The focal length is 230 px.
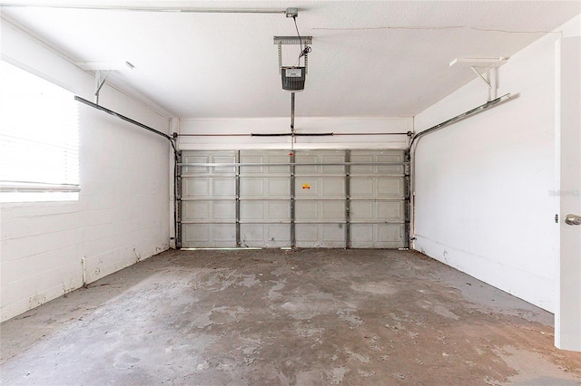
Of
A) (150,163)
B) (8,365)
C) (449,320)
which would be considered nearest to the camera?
(8,365)

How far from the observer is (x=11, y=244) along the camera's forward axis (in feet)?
7.20

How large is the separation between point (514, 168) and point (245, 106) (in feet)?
13.4

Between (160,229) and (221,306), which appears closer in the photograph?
(221,306)

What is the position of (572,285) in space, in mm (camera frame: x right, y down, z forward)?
(1823, 602, 1498)

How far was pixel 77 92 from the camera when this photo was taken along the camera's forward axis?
9.60 feet

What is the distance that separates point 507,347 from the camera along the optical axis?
1.77 meters

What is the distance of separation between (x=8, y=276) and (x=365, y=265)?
14.1 feet

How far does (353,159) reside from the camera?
5102mm

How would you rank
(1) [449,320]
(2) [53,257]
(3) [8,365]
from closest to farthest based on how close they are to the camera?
(3) [8,365], (1) [449,320], (2) [53,257]

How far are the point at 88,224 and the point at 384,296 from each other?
386 centimetres

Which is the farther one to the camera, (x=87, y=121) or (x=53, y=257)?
(x=87, y=121)

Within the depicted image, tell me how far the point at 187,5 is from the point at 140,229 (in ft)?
11.8

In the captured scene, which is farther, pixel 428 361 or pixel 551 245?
pixel 551 245

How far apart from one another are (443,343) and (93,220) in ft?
13.7

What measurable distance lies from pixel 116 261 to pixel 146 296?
1.34m

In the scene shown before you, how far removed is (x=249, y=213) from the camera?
511 centimetres

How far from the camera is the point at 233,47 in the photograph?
2535mm

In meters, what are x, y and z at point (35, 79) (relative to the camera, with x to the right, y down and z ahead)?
(-2.69, -1.20, 2.45)

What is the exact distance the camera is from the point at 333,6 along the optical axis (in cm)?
197

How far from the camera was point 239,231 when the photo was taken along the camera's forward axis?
5.11 m

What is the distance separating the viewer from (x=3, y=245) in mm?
2131

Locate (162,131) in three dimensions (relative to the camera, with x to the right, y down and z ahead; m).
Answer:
(-2.70, -1.30, 4.90)
